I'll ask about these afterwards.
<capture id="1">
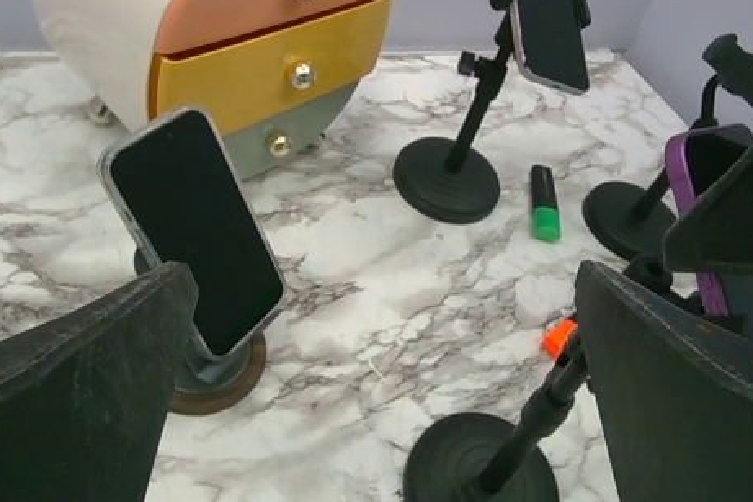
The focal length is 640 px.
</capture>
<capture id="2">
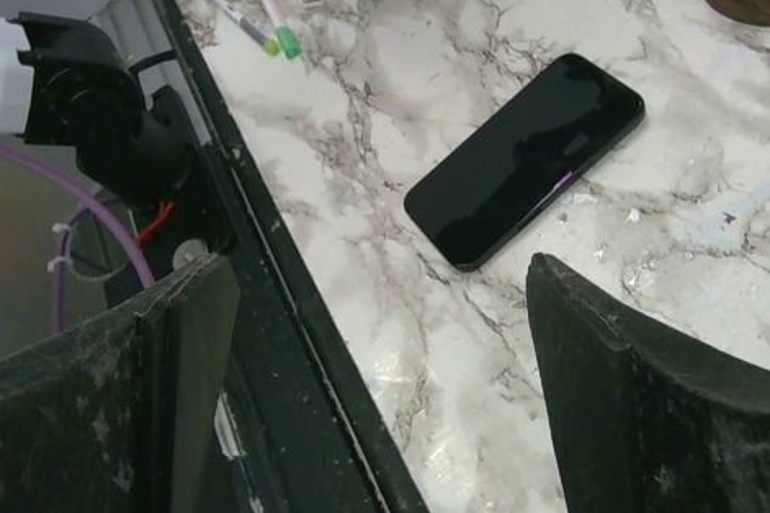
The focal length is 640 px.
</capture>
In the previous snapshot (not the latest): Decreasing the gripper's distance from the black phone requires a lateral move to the left.
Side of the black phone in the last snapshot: right.
